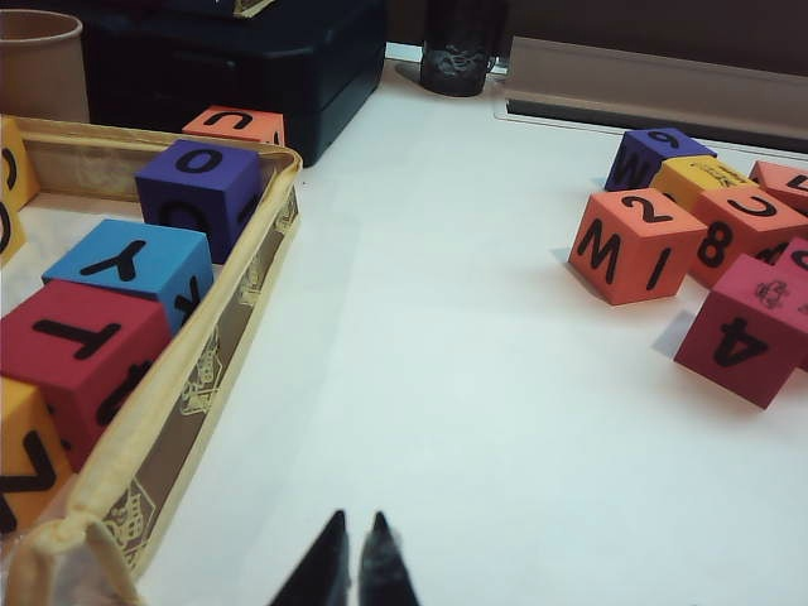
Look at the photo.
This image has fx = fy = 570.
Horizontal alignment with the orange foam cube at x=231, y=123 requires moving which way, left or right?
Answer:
My answer: left.
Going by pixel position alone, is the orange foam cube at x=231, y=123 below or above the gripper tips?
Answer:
In the image, the orange foam cube at x=231, y=123 is above the gripper tips.
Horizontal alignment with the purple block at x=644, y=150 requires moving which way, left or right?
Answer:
My answer: right.
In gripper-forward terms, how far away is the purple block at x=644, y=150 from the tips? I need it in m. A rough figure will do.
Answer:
0.38 m from the fingertips.
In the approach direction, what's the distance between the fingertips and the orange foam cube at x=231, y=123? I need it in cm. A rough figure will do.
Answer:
Estimated 32 cm.
